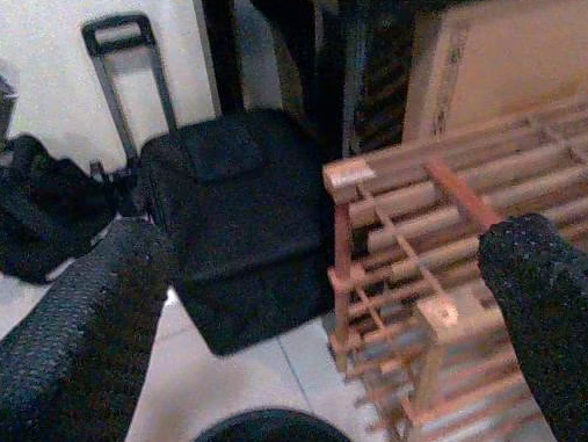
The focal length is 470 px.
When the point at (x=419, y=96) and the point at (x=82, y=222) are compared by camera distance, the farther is the point at (x=82, y=222).
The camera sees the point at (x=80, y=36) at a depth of 95.6 cm.
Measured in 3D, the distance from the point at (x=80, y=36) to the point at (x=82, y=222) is 38.8 cm.
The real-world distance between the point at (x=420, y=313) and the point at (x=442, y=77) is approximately 29.8 cm.
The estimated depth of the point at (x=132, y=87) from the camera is 104.2 cm.
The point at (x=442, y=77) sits 53.4 cm from the camera.
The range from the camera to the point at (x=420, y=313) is 37.7 cm.
